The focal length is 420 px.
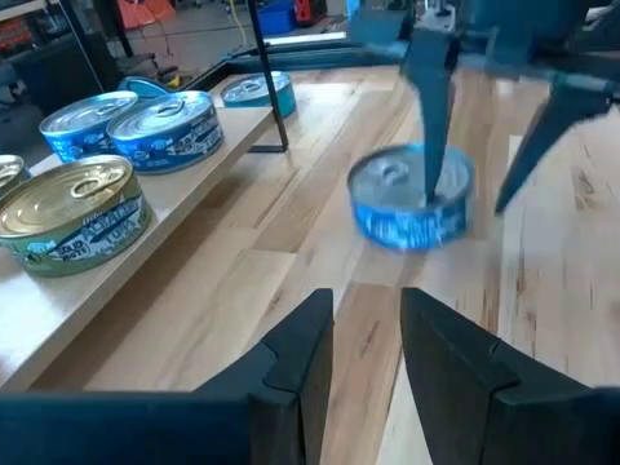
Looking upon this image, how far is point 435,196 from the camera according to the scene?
0.26 meters

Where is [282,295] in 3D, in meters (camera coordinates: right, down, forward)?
(-0.017, 0.039, 0.264)

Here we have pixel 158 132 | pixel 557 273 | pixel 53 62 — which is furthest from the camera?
pixel 53 62

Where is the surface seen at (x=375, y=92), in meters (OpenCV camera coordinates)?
(0.077, -0.165, 0.492)

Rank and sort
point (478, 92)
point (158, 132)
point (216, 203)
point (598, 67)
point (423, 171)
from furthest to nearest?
point (478, 92), point (216, 203), point (158, 132), point (423, 171), point (598, 67)

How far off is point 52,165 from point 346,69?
37.9 cm

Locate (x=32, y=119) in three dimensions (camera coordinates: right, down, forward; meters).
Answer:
(-2.156, -0.882, 3.370)

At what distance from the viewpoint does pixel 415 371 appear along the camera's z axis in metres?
0.09

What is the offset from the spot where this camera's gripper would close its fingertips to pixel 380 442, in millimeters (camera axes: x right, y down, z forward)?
(15, 71, 71)

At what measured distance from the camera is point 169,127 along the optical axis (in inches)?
12.38

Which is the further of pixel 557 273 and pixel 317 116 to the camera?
pixel 317 116

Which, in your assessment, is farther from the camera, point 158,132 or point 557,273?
point 158,132

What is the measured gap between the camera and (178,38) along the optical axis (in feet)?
14.37

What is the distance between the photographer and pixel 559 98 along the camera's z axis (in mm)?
208

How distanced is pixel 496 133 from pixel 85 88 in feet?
11.23

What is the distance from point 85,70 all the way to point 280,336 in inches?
142.79

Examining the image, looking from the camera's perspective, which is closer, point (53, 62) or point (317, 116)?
point (317, 116)

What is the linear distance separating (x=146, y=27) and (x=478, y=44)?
16.069 feet

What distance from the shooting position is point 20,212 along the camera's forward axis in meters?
0.26

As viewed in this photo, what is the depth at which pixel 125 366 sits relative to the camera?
0.24 meters

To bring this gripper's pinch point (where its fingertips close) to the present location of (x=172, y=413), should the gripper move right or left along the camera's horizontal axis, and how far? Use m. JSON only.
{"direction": "left", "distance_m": 0.028}

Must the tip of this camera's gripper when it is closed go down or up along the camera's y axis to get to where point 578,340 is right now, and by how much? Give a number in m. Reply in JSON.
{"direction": "down", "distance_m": 0.033}

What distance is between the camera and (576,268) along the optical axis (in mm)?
229

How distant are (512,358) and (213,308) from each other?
22.3 centimetres

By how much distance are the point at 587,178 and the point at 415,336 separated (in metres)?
0.27

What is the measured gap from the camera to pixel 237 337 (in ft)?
0.80

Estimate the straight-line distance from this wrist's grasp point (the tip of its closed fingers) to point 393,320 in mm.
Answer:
127
